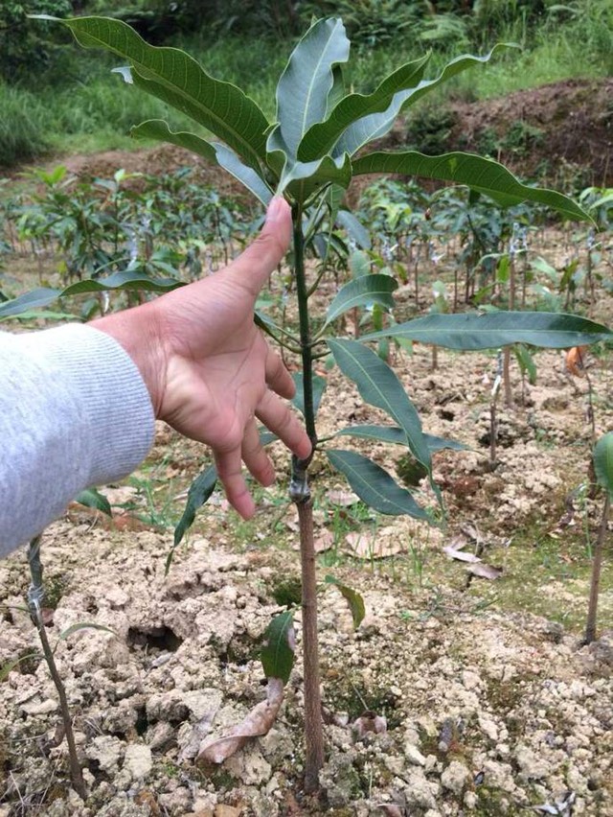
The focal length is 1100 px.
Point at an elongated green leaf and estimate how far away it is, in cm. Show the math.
Pixel: (471, 177)
Opposite edges: (362, 156), (590, 218)
Span in pixels = √((590 − 362)² + (218 − 156)²) = 236 px
True span ≈ 16.4 cm
Depth = focal length × true span / span in pixels = 1100 × 16.4 / 236 = 76.4 cm
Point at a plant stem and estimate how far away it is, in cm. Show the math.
Pixel: (304, 521)
Opposite edges: (299, 209), (313, 789)
Span in pixels = √((313 − 299)² + (789 − 209)²) = 580 px
True span ≈ 46.8 cm
Depth = focal length × true span / span in pixels = 1100 × 46.8 / 580 = 88.8 cm
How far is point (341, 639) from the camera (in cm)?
108.3
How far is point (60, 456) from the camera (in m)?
0.733
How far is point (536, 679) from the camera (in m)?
1.022
